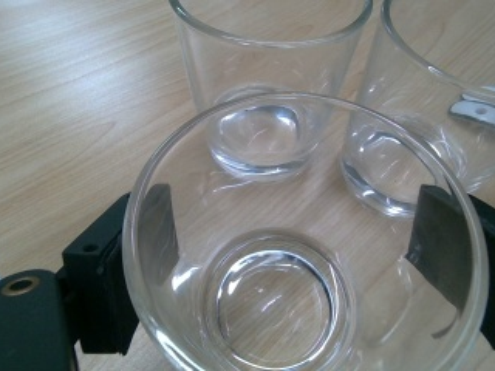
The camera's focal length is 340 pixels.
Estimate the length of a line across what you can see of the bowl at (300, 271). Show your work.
Real span: about 7.7 cm
Edge pixels: (124, 231), (480, 231)
Span in the image = 480 - 124 = 356 px
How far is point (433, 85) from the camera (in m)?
0.097
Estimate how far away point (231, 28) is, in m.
0.249
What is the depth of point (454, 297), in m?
0.076
